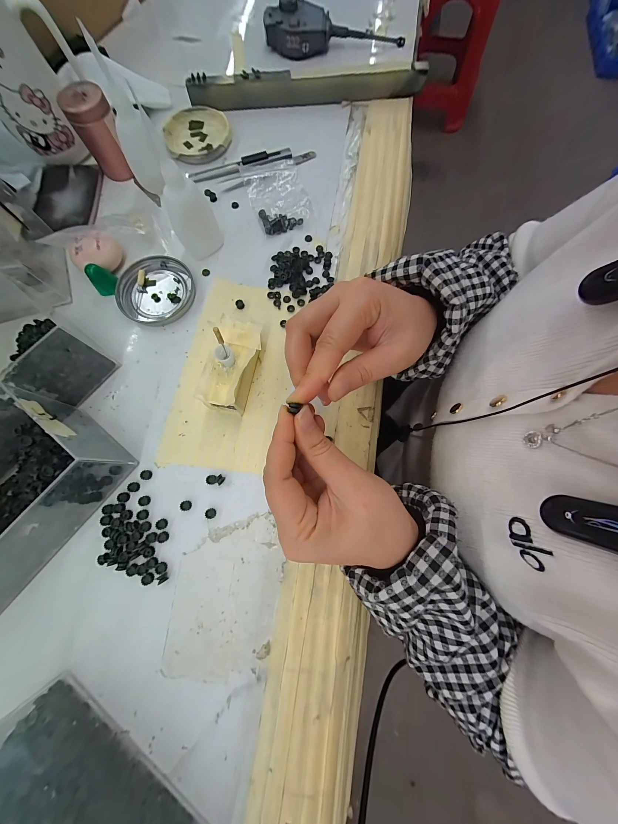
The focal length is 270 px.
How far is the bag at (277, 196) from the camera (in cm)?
31.0
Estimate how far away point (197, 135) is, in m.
0.33
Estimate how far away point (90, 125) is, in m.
0.27
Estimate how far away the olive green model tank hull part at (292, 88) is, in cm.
33.5
